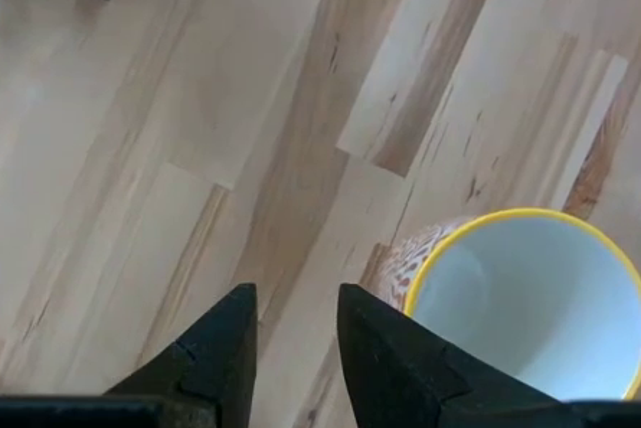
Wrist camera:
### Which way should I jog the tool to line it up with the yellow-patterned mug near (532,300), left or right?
From what I can see, right.

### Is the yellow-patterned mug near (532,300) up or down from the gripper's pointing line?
The gripper should go down.

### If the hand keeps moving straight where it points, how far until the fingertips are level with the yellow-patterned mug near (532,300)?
5.3 in or so.

